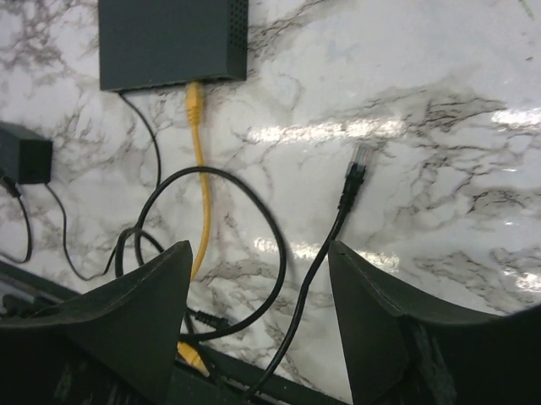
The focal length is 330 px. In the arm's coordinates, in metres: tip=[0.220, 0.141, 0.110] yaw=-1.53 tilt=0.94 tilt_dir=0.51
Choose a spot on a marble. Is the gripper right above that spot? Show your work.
Marble: at (431, 82)
Spot straight below the gripper: (334, 225)
Offset right in the image ≈ 0.059 m
Offset up in the image ≈ 0.087 m
Image right, in the arm's axes = (cos(yaw), sin(yaw)) = (cos(-1.53), sin(-1.53)) = (0.041, -0.999)
Image up, in the arm's axes = (-sin(yaw), cos(yaw)) = (0.999, 0.041)
Move = offset right · image right + offset up · image up = 0.059 · (0.041, -0.999) + 0.087 · (0.999, 0.041) = (0.089, -0.055) m
Goal = tip + move = (0.220, 0.141) + (0.089, -0.055) = (0.309, 0.086) m
Length of the move = √(0.089² + (-0.055)²) = 0.105 m
Lined up (within 0.02 m)? 0.105 ≥ 0.02, so no
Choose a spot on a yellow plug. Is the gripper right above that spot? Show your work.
Yellow plug: at (188, 353)
Spot straight below the gripper: (334, 225)
Offset right in the image ≈ -0.155 m
Offset up in the image ≈ -0.137 m
Image right, in the arm's axes = (cos(yaw), sin(yaw)) = (cos(-1.53), sin(-1.53)) = (0.041, -0.999)
Image up, in the arm's axes = (-sin(yaw), cos(yaw)) = (0.999, 0.041)
Move = offset right · image right + offset up · image up = -0.155 · (0.041, -0.999) + (-0.137) · (0.999, 0.041) = (-0.143, 0.149) m
Goal = tip + move = (0.220, 0.141) + (-0.143, 0.149) = (0.077, 0.290) m
Length of the move = √((-0.143)² + 0.149²) = 0.207 m
Lined up (within 0.02 m)? 0.207 ≥ 0.02, so no
